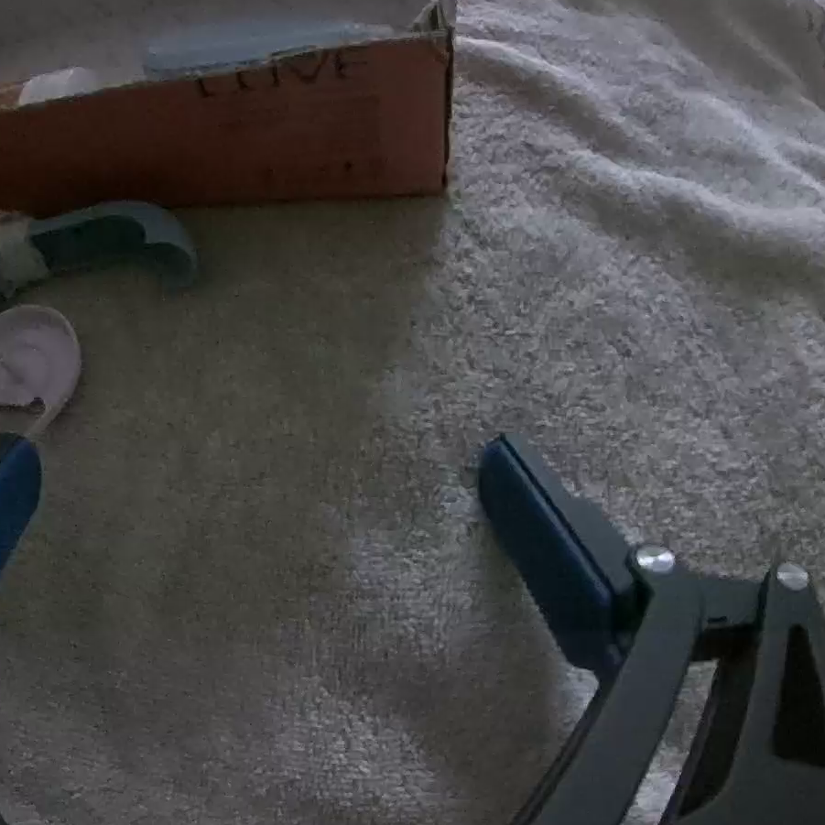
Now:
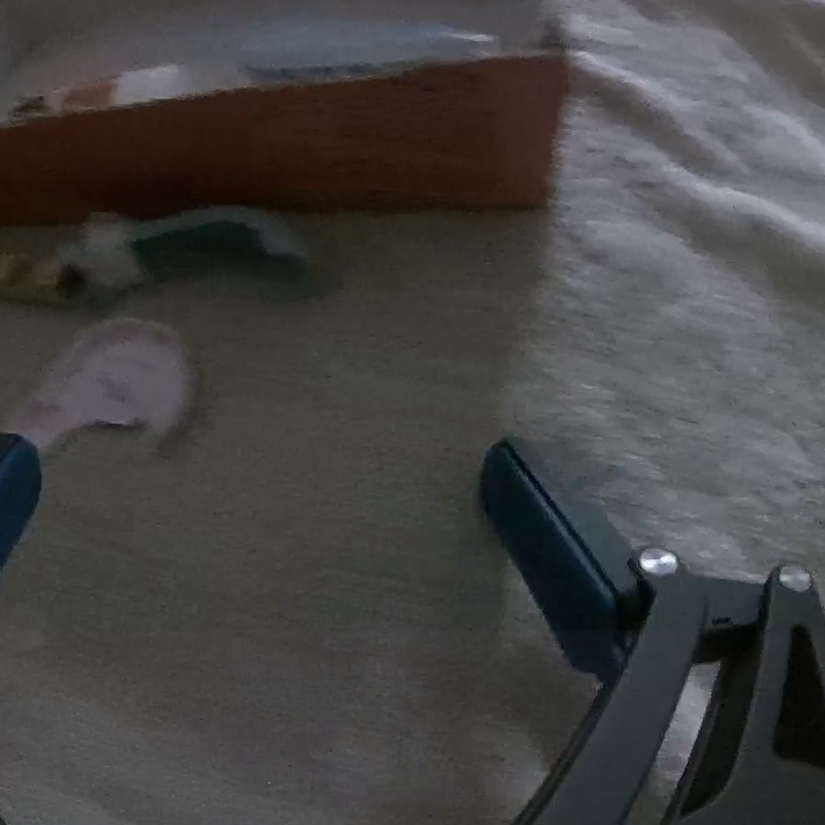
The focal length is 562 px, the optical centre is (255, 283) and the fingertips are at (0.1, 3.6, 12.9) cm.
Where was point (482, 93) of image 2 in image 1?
[366, 79]
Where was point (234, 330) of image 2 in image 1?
[126, 320]
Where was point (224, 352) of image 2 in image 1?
[117, 341]
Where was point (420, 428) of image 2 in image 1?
[299, 417]
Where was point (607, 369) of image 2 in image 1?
[499, 356]
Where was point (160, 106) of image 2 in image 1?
[59, 105]
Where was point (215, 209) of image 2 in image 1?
[111, 204]
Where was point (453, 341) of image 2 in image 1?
[336, 330]
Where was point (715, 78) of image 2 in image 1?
[641, 64]
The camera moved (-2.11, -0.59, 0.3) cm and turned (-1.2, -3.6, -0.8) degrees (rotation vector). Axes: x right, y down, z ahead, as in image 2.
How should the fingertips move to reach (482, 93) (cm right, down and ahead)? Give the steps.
Same point in image 1: (366, 79)
Lens distortion: too large to triangulate
Estimated depth ≈ 12.6 cm
Right of the camera ≈ 5.6 cm
Down from the camera ≈ -4.7 cm
From the fingertips = (right, down, depth) - fingertips = (5.6, -4.7, 12.6) - (0.1, 3.6, 12.9) = (5.5, -8.3, -0.3) cm
Would closing now pinch that exact spot? no
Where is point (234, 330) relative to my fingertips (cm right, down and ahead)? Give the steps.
Same point in image 1: (126, 320)
Lens distortion: small
Without the rotation = (126, 320) rotated by (1.2, 3.6, 0.8) degrees = (162, 306)
Disparity in x = 162 - 234 = -72 px
Pixels from centre = 162 - 255 = -93 px
Depth = (focal length × move right - pixels from centre × move ahead) / disparity = (562 × (-2.11) - (-93) × 0.3) / (-72) = (-1185.82 - (-27.9)) / (-72) = -1157.92 / (-72) = 16.1 cm
Right of the camera = (x - centre x) × depth / focal length = (234 - 255) × 16.1 / 562 = -0.6 cm
Down from the camera = (y - centre y) × depth / focal length = (330 - 283) × 16.1 / 562 = 1.3 cm
From the fingertips = (right, down, depth) - fingertips = (-0.6, 1.3, 16.1) - (0.1, 3.6, 12.9) = (-0.7, -2.3, 3.2) cm
Would closing now pinch that exact spot? no
